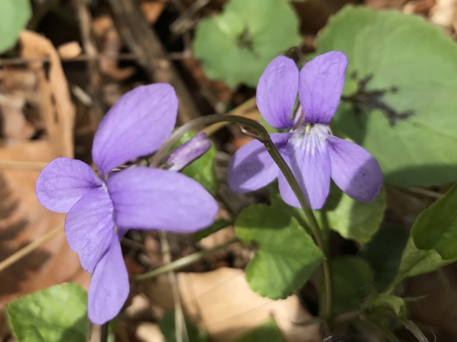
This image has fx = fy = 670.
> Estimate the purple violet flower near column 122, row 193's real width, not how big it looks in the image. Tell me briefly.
Around 1.6 cm, I'd say.
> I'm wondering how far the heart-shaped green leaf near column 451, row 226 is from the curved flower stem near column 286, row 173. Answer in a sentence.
It's about 1.9 cm.
